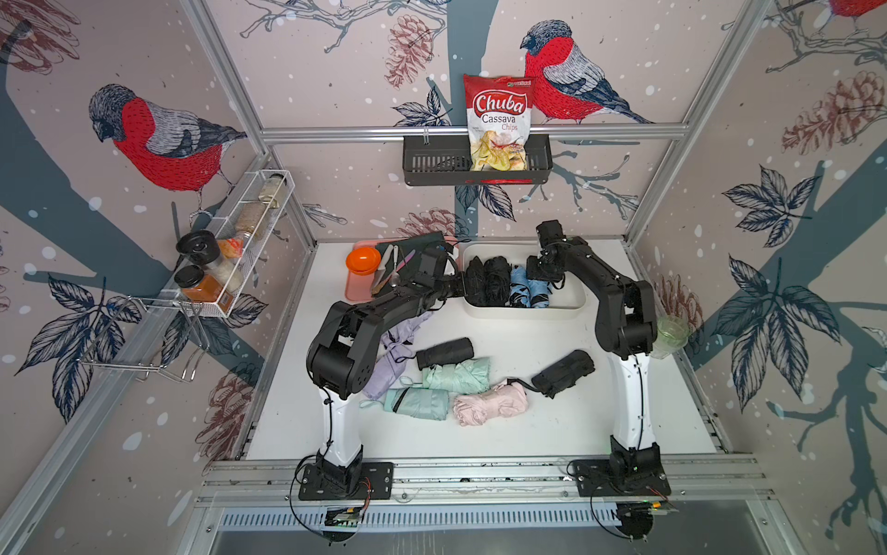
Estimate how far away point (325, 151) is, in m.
1.03
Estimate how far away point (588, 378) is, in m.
0.88
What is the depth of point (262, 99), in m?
0.90
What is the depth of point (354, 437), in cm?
64.4
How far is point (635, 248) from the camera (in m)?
1.26
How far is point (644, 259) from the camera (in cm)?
121.6
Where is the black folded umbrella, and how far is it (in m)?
(475, 279), 0.875 m
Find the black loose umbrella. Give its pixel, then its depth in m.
(499, 280), 1.001 m
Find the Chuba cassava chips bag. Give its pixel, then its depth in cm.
(498, 115), 83.2 cm
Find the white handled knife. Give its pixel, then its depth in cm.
(382, 266), 114.0 cm
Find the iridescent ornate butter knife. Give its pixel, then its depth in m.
(404, 263), 1.151 m
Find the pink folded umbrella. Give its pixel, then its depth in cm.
(508, 398), 81.2 cm
